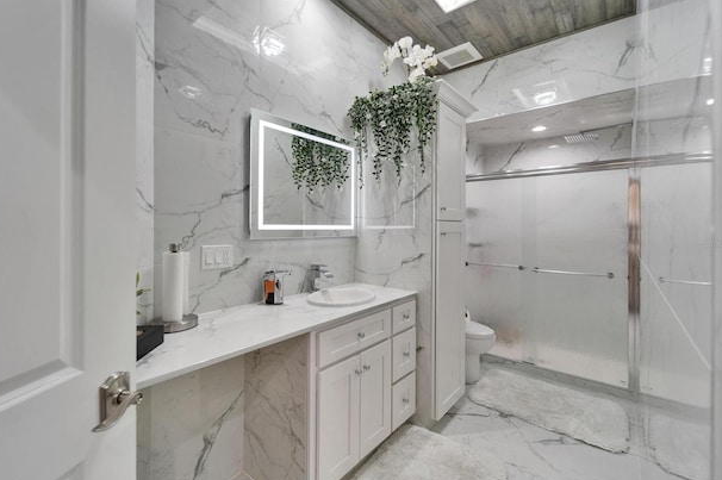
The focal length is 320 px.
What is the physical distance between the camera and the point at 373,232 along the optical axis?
2.34m

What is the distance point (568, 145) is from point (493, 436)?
2.48m

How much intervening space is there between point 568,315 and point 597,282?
0.36 m

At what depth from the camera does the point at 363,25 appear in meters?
2.53

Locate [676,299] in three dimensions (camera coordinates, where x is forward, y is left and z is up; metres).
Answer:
(0.28, -0.28, -0.05)

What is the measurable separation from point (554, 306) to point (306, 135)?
258cm

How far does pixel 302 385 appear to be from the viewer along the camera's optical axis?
138 centimetres

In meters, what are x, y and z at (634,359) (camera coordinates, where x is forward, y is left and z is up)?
(2.47, -2.11, -0.92)

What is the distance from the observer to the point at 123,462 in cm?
68

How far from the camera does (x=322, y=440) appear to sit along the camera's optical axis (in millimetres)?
1405

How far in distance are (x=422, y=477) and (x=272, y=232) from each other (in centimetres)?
152

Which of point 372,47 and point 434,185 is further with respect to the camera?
point 372,47

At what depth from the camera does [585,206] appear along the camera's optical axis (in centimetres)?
274

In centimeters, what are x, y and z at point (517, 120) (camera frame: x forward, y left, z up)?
(268, -130, 99)

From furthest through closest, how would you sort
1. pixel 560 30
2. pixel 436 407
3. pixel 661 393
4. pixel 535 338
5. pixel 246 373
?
1. pixel 535 338
2. pixel 560 30
3. pixel 436 407
4. pixel 246 373
5. pixel 661 393

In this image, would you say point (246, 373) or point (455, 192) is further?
point (455, 192)

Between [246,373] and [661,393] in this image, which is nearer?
[661,393]

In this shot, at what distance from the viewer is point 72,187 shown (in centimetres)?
57

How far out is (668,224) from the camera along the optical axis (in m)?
0.32

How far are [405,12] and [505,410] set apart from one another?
9.76 feet

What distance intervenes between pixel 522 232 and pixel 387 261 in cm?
159

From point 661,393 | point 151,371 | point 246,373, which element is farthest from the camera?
point 246,373

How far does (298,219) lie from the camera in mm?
2041
